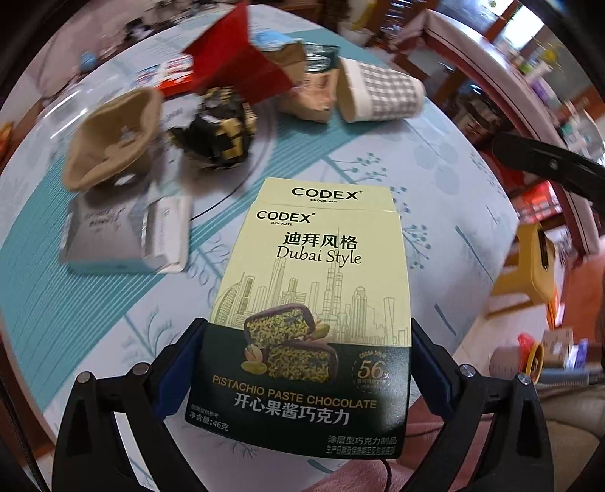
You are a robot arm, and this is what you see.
What is the true 3D distance from the chocolate box @ (314, 303) to pixel (453, 179)? Measure in m.
About 0.249 m.

Between pixel (119, 194) and pixel (356, 380), what's the distance? Measure in m.
About 0.235 m.

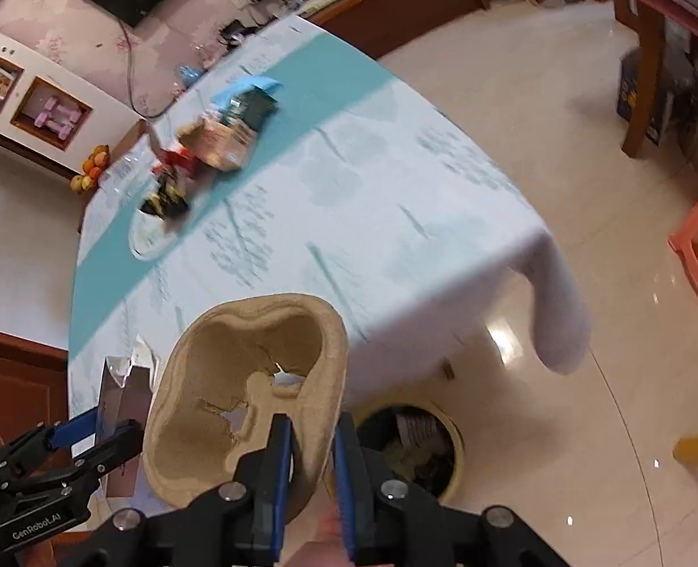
What is the true 3D distance from the pulp cup carrier @ (247, 390) to the table @ (366, 214)? Measure in m.
About 0.161 m.

Between pixel (290, 326) and the round yellow-rimmed bin @ (412, 447), what's the distance? Measure in m.
About 0.670 m.

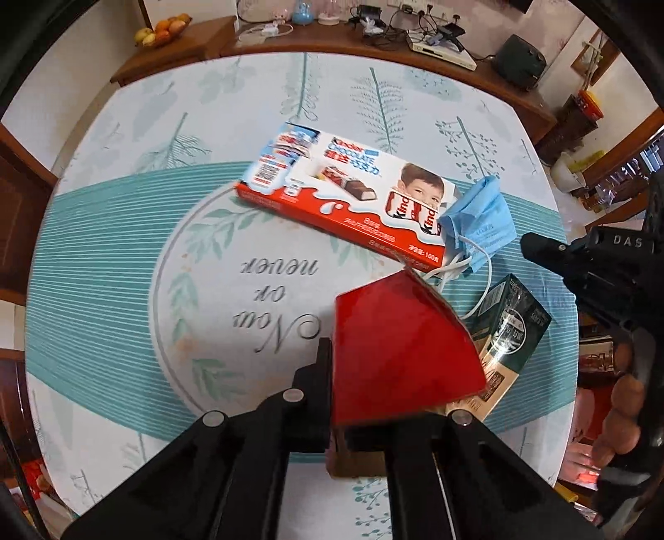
What is the true 3D distance from pixel (303, 312) to the red paper bag @ (398, 344)? Measure in m.
About 0.088 m.

Between pixel (500, 132) and the counter @ (125, 174), what's the distance? Measure in m.
About 0.440 m.

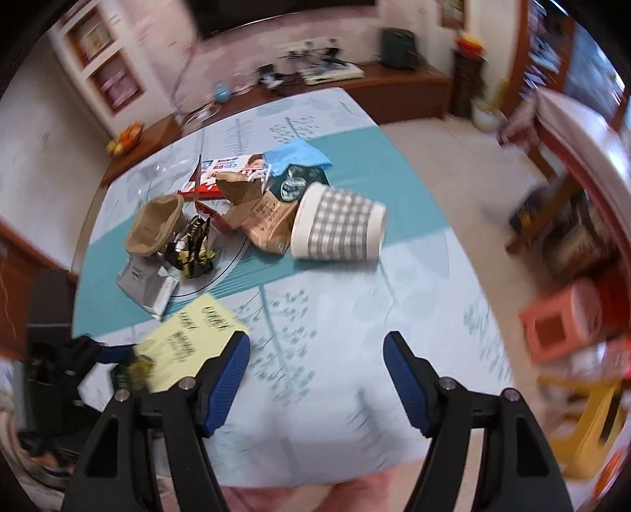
What is the true 3D distance from the checked cup @ (339, 225) to the brown paper cup @ (156, 227)? Measure in m.
About 0.284 m.

Between the black-and-gold wrapper @ (193, 248) and the red-and-white box @ (209, 188), what's the distance? Measure in m.
About 0.131 m.

